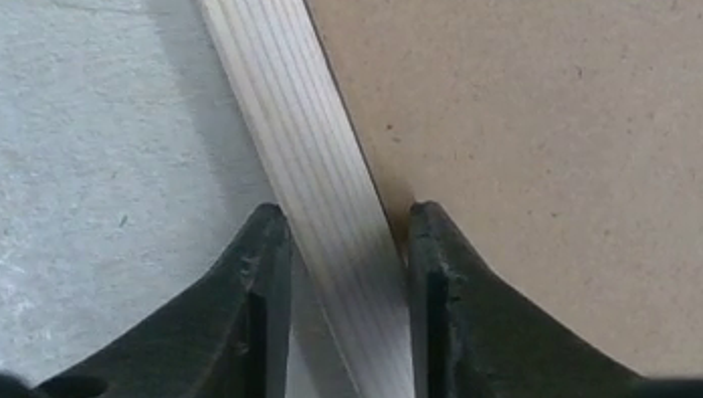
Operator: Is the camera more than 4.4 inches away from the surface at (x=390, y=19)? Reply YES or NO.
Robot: YES
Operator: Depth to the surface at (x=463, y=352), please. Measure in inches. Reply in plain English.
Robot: The surface at (x=463, y=352) sits about 3.3 inches away.
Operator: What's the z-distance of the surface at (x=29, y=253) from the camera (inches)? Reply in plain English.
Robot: Maybe 6.1 inches.
